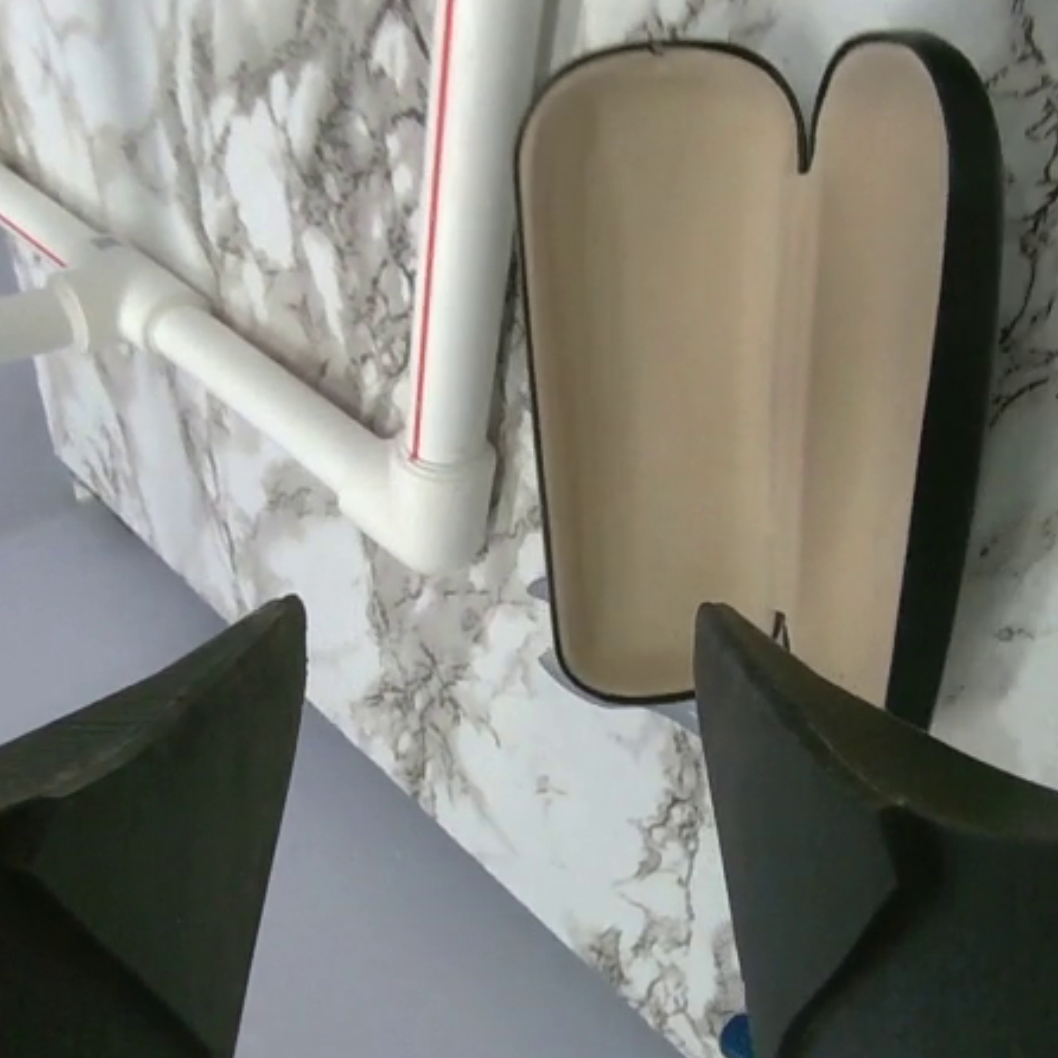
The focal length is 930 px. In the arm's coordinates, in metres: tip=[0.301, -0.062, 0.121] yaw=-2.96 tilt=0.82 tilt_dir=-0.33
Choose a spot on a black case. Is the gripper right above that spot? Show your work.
Black case: pixel (724, 354)
Spot straight below the gripper: (811, 432)
Offset right in the picture ~ -0.024 m
Offset up in the picture ~ 0.015 m
Picture right, in the arm's axes = (cos(yaw), sin(yaw)) = (cos(-2.96), sin(-2.96)) = (-0.984, -0.181)
Picture up, in the arm's axes = (-sin(yaw), cos(yaw)) = (0.181, -0.984)
Move = offset right * picture right + offset up * picture up = -0.024 * (-0.984, -0.181) + 0.015 * (0.181, -0.984) = (0.026, -0.010) m
New position = tip + move = (0.301, -0.062) + (0.026, -0.010) = (0.327, -0.072) m
Length of the move = sqrt(0.026**2 + (-0.010)**2) = 0.028 m
Lined up (within 0.02 m)? 0.028 >= 0.02, so no
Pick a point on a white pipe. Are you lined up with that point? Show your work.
White pipe: pixel (456, 164)
Spot straight below the gripper: (811, 432)
Offset right in the picture ~ -0.093 m
Offset up in the picture ~ 0.052 m
Picture right, in the arm's axes = (cos(yaw), sin(yaw)) = (cos(-2.96), sin(-2.96)) = (-0.984, -0.181)
Picture up, in the arm's axes = (-sin(yaw), cos(yaw)) = (0.181, -0.984)
Move = offset right * picture right + offset up * picture up = -0.093 * (-0.984, -0.181) + 0.052 * (0.181, -0.984) = (0.101, -0.034) m
New position = tip + move = (0.301, -0.062) + (0.101, -0.034) = (0.402, -0.096) m
Length of the move = sqrt(0.101**2 + (-0.034)**2) = 0.107 m
Lined up (within 0.02 m)? 0.107 >= 0.02, so no
